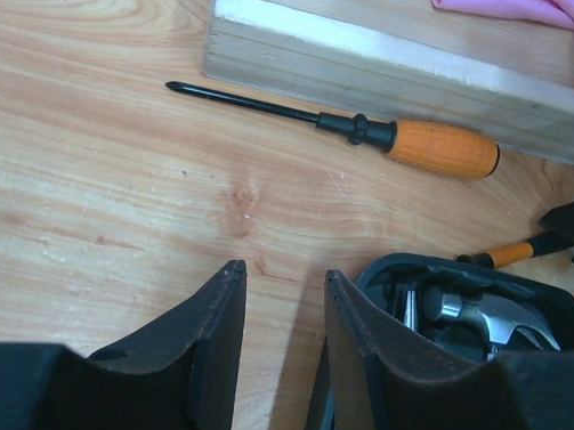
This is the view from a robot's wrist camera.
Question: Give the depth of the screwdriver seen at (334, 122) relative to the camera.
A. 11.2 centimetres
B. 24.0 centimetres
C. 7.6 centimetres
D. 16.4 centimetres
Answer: B

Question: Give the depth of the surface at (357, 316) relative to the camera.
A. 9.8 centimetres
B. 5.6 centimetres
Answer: A

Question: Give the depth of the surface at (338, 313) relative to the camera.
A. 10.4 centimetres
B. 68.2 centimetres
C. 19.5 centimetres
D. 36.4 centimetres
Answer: A

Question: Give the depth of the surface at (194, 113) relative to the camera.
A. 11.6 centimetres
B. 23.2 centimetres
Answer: B

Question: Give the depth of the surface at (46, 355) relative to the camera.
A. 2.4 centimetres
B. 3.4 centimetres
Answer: B

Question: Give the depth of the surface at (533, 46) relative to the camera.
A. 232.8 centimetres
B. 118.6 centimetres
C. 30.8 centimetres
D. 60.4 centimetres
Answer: C

